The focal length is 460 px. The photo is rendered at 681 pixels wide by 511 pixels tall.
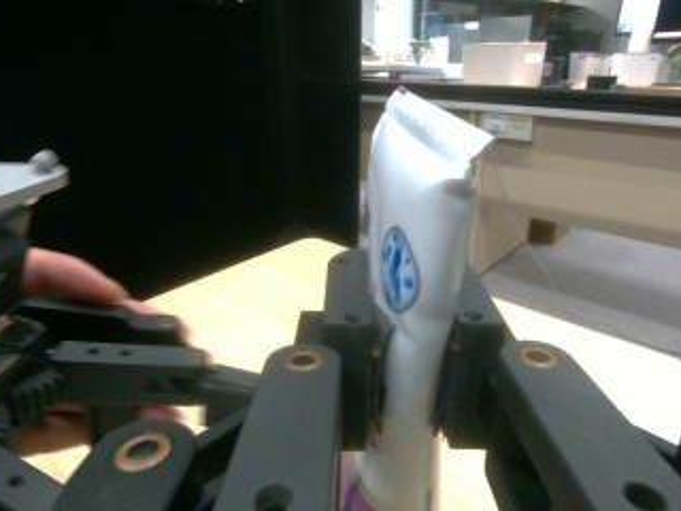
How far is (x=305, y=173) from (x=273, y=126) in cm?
18.3

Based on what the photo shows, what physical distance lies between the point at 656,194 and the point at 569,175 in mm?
254

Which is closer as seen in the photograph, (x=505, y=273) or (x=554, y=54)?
(x=554, y=54)

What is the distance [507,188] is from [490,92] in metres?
0.632

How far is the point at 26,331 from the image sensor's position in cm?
15.5

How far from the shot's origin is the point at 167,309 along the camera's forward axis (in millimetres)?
511

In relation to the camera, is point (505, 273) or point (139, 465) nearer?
point (139, 465)

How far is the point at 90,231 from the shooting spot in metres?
1.215

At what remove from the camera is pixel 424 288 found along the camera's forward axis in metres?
0.074

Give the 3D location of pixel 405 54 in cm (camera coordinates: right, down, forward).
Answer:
(27.6, -85.0, 194.6)

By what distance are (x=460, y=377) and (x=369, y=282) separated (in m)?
0.025

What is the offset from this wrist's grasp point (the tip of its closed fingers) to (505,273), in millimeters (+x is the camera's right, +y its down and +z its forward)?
(694, 71, 1845)

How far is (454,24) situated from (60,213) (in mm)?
4922

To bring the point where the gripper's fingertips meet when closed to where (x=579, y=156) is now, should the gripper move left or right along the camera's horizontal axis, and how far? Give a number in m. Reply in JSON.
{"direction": "right", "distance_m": 0.749}

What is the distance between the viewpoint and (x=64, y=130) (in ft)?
3.615

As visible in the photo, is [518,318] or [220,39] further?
[220,39]

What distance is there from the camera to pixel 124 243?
1.295 metres

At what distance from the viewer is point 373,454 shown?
0.088 metres

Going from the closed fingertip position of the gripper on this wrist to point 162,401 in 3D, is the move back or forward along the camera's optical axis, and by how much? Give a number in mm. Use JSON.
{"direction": "forward", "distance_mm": 50}

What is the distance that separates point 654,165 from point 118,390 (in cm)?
155.1

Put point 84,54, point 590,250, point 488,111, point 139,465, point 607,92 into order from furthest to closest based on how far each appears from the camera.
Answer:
1. point 590,250
2. point 488,111
3. point 84,54
4. point 607,92
5. point 139,465

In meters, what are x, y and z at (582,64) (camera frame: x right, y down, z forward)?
(0.835, -0.658, 1.566)

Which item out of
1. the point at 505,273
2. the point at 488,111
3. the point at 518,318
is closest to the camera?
the point at 518,318

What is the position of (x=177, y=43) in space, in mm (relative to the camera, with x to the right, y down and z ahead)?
(-436, -569, 1250)

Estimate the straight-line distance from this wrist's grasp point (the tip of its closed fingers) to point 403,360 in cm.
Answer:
3.4

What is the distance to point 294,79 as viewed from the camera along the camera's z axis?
1439mm

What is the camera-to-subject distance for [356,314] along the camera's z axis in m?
0.082
